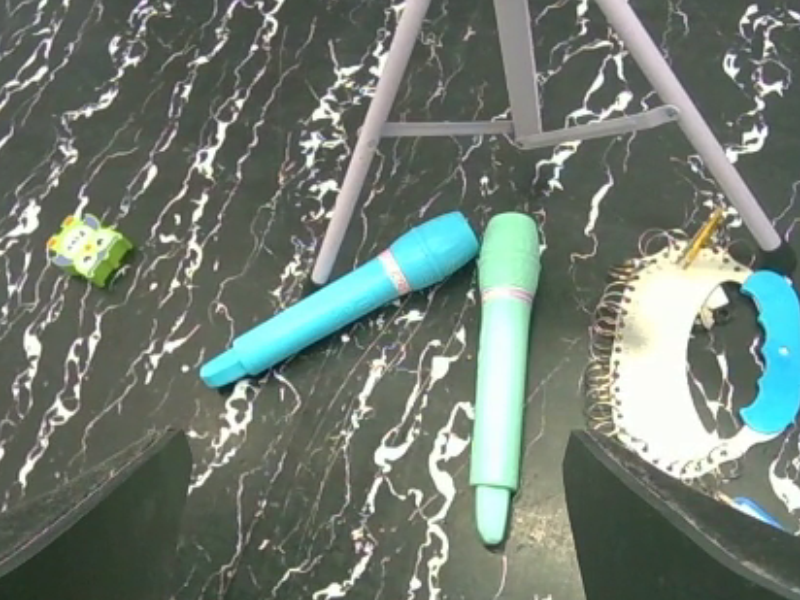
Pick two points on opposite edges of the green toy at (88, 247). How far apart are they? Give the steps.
True size ≈ 5.0 cm
Edges: (71, 273), (102, 226)
Size in the image = sqrt((102 - 71)^2 + (273 - 226)^2) = 56 px
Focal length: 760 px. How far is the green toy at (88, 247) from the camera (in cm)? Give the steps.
Depth = focal length * true size / size in the image = 760 * 5.0 / 56 = 67.9 cm
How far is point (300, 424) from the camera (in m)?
0.577
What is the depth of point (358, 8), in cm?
73.8
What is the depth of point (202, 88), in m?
0.746
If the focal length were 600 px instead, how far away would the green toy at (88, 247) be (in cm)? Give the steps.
Depth = focal length * true size / size in the image = 600 * 5.0 / 56 = 53.6 cm
